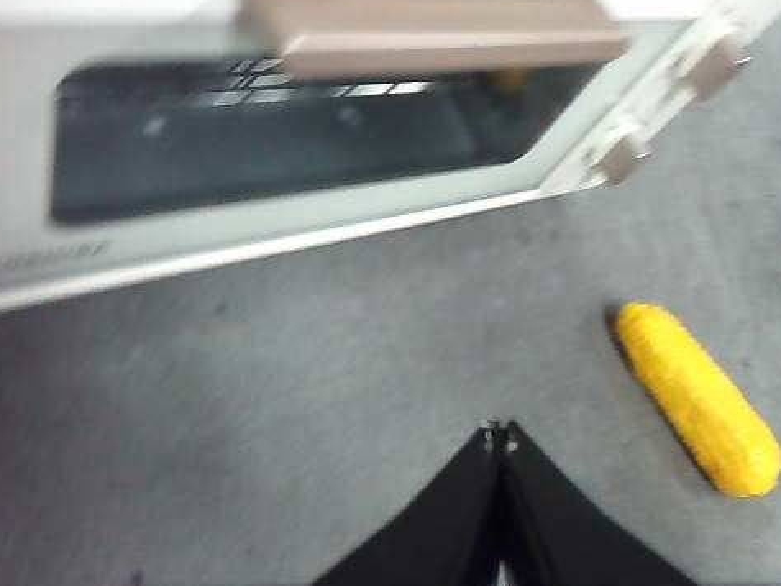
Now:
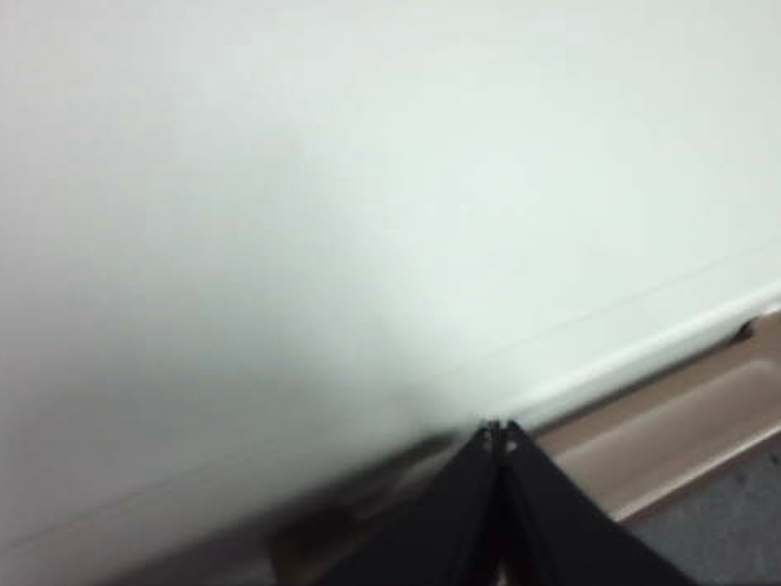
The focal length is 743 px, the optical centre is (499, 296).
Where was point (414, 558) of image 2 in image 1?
on the gripper
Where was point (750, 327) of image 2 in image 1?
out of view
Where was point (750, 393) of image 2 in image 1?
[564, 18]
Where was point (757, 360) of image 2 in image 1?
[571, 5]
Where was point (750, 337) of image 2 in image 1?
out of view
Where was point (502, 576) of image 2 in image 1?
on the gripper
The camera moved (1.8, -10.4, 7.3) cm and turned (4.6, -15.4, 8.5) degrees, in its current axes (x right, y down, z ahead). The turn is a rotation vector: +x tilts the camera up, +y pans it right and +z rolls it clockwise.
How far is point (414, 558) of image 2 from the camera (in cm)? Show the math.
Same point in image 1: it moves with the camera, so can't triangulate
Estimated depth ≈ 8.5 cm
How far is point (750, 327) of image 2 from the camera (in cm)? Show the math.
Same point in image 1: out of view, so can't triangulate
Estimated depth ≈ 18.8 cm
